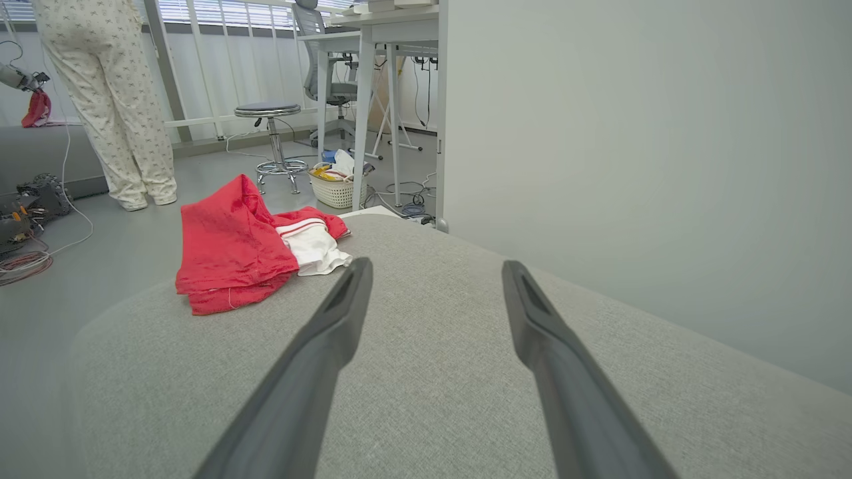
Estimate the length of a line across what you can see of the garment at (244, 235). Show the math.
Real size ≈ 15.3 cm
Edges: (213, 194), (281, 285)
Apparent size = √((281 - 213)² + (285 - 194)²) = 114 px
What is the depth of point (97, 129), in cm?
139.7
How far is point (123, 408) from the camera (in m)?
0.28
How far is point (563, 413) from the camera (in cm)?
6.3
